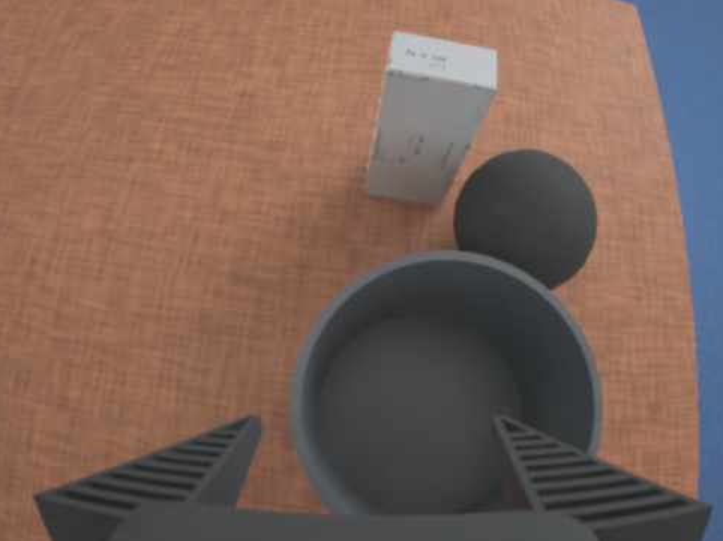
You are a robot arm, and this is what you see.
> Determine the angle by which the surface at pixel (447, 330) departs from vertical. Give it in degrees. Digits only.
90
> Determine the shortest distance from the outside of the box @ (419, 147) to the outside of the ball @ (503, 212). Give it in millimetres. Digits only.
5
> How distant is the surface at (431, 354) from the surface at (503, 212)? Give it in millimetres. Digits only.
77
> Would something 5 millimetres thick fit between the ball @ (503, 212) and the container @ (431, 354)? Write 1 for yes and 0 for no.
1
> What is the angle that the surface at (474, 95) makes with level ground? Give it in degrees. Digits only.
89
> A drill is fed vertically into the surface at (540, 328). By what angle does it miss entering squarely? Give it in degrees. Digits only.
88
